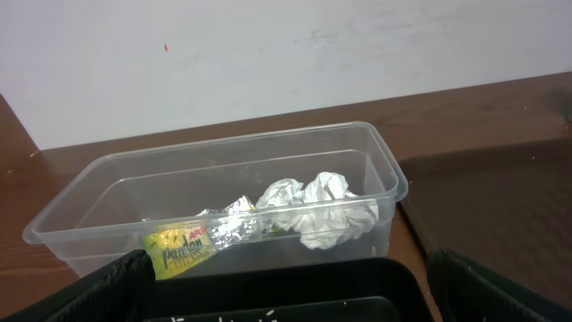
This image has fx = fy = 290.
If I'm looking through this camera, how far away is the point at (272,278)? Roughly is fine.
The point at (272,278) sits about 0.24 meters away.
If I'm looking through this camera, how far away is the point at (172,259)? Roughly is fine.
The point at (172,259) sits about 0.25 meters away.
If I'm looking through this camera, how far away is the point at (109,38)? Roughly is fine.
The point at (109,38) sits about 0.53 meters away.
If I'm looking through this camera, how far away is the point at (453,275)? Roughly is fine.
The point at (453,275) sits about 0.08 meters away.
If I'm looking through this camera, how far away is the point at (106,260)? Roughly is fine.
The point at (106,260) sits about 0.25 meters away.
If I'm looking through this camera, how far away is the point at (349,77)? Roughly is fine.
The point at (349,77) sits about 0.58 meters away.
